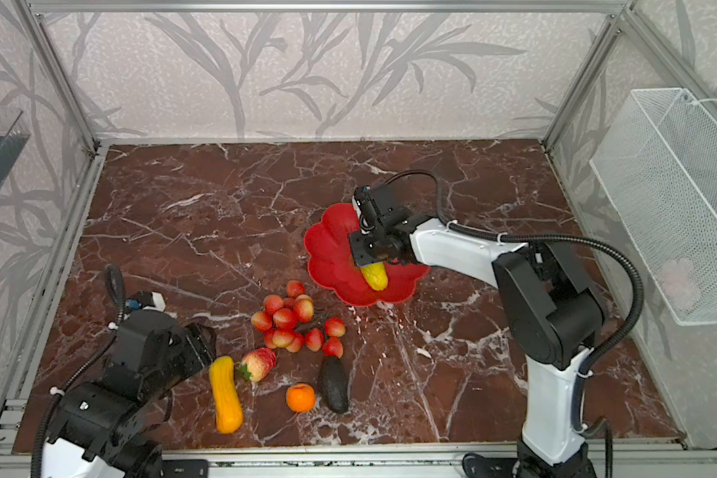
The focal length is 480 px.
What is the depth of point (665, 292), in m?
0.752
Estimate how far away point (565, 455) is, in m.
0.642
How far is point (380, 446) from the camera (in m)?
0.797
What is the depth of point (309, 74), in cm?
113.2
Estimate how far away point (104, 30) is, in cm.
102.8
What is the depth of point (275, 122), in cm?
124.1
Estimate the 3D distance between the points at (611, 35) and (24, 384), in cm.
134.4
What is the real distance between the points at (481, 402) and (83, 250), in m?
0.841
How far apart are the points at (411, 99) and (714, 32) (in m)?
0.570
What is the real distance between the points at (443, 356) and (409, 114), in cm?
59.7
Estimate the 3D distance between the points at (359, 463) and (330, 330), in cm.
21.4
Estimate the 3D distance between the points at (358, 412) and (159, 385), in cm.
36.9
